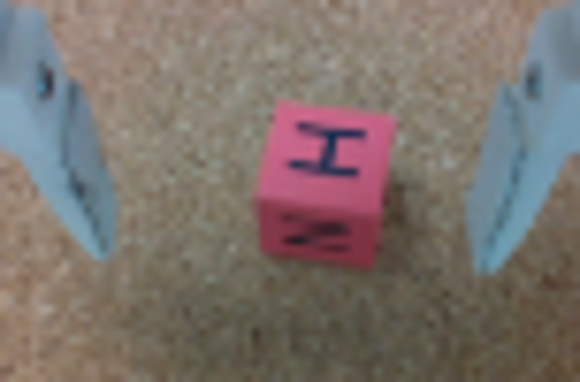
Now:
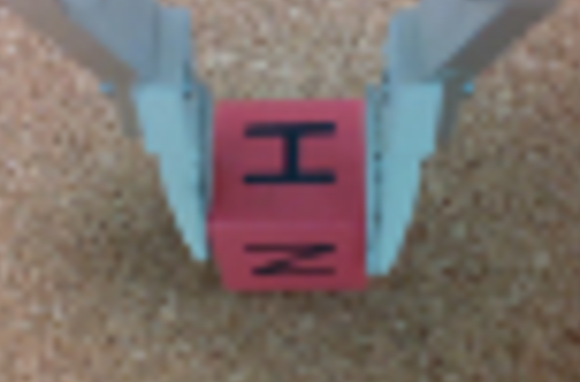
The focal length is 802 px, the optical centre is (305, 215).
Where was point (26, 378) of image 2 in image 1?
[120, 290]
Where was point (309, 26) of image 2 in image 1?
[351, 29]
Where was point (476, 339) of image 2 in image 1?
[476, 281]
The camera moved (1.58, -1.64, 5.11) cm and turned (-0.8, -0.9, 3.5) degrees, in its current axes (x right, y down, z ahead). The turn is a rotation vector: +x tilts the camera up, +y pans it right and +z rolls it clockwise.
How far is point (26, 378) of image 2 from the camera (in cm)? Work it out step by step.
Same point in image 1: (120, 290)
Lens distortion: small
Without the rotation = (120, 290) rotated by (0.8, 0.9, -3.5) degrees = (138, 289)
Parallax in x = 138 − 26 = 112 px
Pixels from centre = 138 − 305 = -167 px
Depth = (focal length × move right − pixels from centre × move ahead) ÷ parallax = (802 × 1.58 − (-167) × 5.11) ÷ 112 = (1267.16 − (-853.37)) ÷ 112 = 2120.53 ÷ 112 = 18.9 cm
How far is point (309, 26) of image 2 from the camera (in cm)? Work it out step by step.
Same point in image 1: (351, 29)
Lens distortion: small
Without the rotation = (351, 29) rotated by (0.8, 0.9, -3.5) degrees = (352, 14)
Parallax in x = 352 − 309 = 43 px
Pixels from centre = 352 − 305 = 47 px
Depth = (focal length × move right − pixels from centre × move ahead) ÷ parallax = (802 × 1.58 − 47 × 5.11) ÷ 43 = (1267.16 − 240.17) ÷ 43 = 1026.99 ÷ 43 = 23.9 cm
